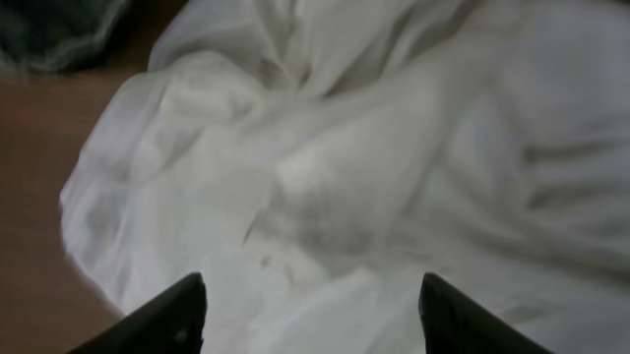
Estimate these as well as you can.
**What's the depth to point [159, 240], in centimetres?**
21.0 centimetres

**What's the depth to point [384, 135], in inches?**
6.7 inches

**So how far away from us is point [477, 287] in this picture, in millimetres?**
212 millimetres

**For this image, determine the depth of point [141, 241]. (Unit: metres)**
0.211 metres

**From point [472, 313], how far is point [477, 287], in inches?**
6.6 inches

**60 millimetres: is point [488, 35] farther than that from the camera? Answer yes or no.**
yes

